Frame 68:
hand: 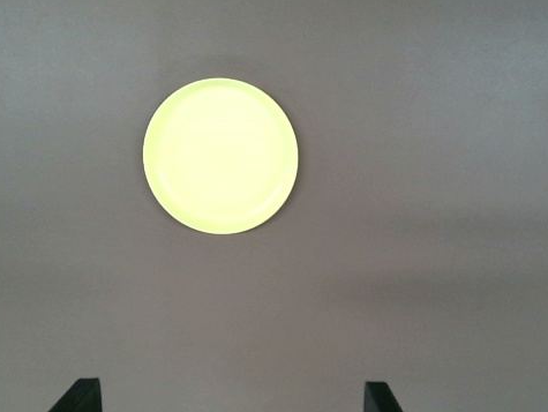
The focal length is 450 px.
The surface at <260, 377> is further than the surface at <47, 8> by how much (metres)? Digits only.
0.090

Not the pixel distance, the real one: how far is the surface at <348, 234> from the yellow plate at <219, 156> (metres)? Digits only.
0.190

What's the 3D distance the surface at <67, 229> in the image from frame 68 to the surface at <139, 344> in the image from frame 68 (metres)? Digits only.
0.181

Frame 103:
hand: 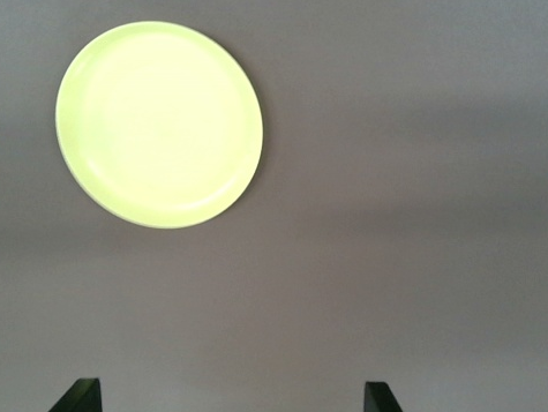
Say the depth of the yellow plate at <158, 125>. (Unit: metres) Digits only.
0.414

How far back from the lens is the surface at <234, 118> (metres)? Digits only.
0.413

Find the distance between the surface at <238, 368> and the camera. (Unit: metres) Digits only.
0.516

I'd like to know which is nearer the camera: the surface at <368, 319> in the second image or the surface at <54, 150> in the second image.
surface at <54, 150> in the second image

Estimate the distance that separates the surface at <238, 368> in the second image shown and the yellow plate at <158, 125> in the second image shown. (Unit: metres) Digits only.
0.292

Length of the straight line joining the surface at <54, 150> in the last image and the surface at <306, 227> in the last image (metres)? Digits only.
0.255

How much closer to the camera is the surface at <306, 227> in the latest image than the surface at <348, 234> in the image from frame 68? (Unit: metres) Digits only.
0.115

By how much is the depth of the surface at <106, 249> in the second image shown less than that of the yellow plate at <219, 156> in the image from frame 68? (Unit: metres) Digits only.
0.088

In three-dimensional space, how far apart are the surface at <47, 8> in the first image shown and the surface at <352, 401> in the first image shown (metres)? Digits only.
0.631

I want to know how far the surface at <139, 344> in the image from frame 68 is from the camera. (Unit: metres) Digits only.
0.595

